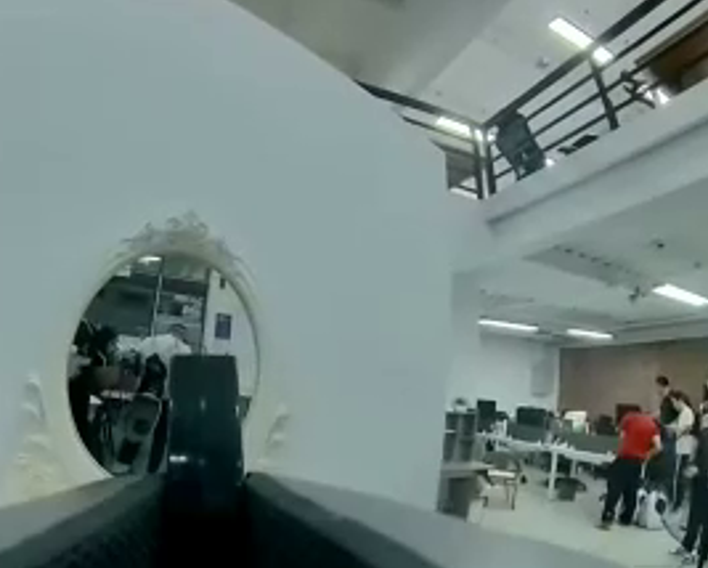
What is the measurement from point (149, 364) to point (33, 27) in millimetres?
1060

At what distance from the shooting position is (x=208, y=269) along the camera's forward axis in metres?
0.94

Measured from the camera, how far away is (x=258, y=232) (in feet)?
3.28

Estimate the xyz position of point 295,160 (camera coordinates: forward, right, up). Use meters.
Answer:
(1.103, -0.151, 0.348)

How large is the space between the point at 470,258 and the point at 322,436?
2975 mm

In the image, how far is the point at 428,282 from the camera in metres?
1.28

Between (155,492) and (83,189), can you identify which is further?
(83,189)

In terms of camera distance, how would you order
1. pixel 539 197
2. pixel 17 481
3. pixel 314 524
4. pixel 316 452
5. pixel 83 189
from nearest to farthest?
1. pixel 314 524
2. pixel 17 481
3. pixel 83 189
4. pixel 316 452
5. pixel 539 197

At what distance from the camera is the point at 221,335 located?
0.94 m

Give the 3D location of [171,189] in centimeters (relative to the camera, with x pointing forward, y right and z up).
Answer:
(90.0, -43.9, 23.9)

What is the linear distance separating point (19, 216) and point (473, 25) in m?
4.84

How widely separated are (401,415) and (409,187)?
27.24 inches

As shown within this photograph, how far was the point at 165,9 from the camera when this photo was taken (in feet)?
3.31

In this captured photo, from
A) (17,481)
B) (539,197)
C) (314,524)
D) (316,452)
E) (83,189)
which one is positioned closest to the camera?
(314,524)

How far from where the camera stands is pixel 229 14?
3.682ft

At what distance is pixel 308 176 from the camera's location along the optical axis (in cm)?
111.4

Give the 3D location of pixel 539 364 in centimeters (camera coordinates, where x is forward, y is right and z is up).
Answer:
(614.4, 280.8, -117.0)

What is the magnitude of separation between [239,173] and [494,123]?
3.61m

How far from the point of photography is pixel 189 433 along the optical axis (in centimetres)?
9.9

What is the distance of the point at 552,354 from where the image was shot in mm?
6319

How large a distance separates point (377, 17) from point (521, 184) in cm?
295.2

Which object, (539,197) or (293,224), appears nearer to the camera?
(293,224)

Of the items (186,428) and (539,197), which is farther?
(539,197)
